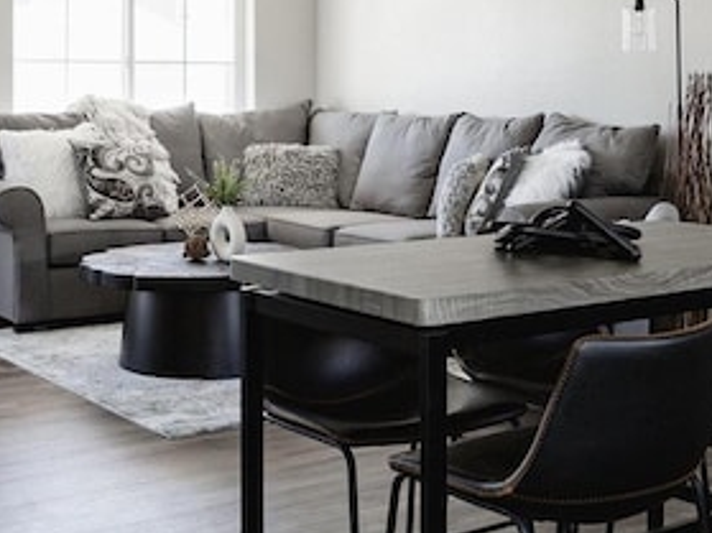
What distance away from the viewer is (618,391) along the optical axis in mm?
2223

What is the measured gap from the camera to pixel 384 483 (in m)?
4.32

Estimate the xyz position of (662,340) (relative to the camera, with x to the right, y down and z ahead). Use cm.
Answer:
(51, 12, 226)

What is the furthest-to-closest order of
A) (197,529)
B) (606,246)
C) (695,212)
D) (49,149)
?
(49,149), (695,212), (197,529), (606,246)

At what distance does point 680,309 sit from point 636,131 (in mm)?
3450

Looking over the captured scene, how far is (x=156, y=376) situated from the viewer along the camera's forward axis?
5.75 metres

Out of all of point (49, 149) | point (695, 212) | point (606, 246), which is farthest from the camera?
point (49, 149)

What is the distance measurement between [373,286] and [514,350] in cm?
95

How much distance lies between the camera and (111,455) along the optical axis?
4630 millimetres

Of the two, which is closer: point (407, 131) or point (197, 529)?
point (197, 529)

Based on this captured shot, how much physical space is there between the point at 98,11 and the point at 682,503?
5105 mm

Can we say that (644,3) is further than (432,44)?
No

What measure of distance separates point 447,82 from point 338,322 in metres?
5.18

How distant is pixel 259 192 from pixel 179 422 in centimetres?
275

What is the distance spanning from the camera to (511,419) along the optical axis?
10.1ft

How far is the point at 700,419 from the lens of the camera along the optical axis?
2.38 meters

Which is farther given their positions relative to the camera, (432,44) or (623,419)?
(432,44)

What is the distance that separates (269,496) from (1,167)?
3.59 meters

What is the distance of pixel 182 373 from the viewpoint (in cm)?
571

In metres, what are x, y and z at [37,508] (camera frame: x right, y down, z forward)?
(-0.91, 0.69, 4.08)

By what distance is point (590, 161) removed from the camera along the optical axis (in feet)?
19.0

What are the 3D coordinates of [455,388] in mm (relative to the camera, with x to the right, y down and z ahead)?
(227, 277, 3137)

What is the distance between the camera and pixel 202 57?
8.35 metres
